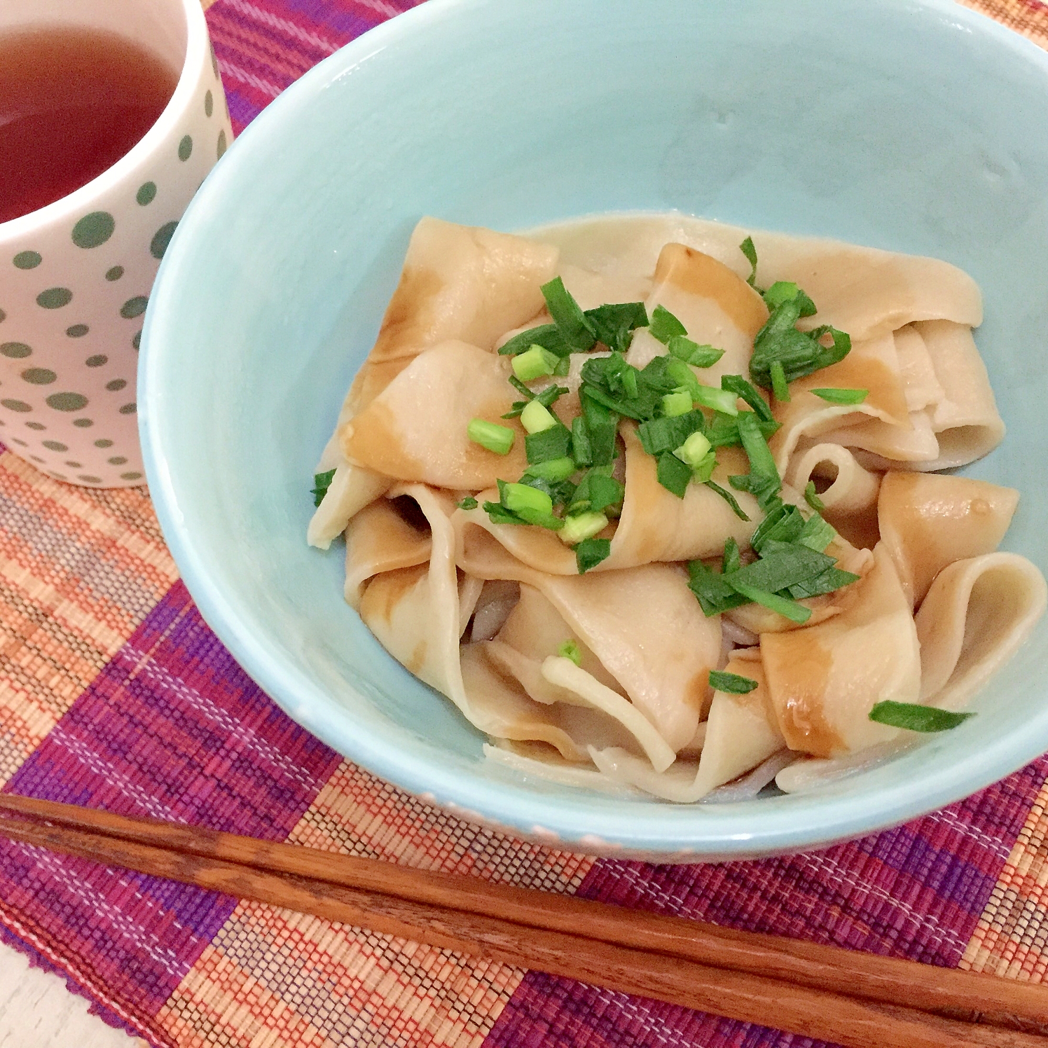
Input: The length of the chopped chive garnish @ (916, 716) is what, in metres? Reply in plain English.
Output: That's around 0.016 m.
Input: Which is further into the scene, the wide flat noodle @ (800, 261) or the chopped chive garnish @ (916, 716)? Reply in plain English.
Output: The wide flat noodle.
Input: In the actual world, the wide flat noodle @ (800, 261) is how far from the chopped chive garnish @ (916, 716), in metres? Reply in plain English.
Output: Roughly 0.100 m in a straight line.
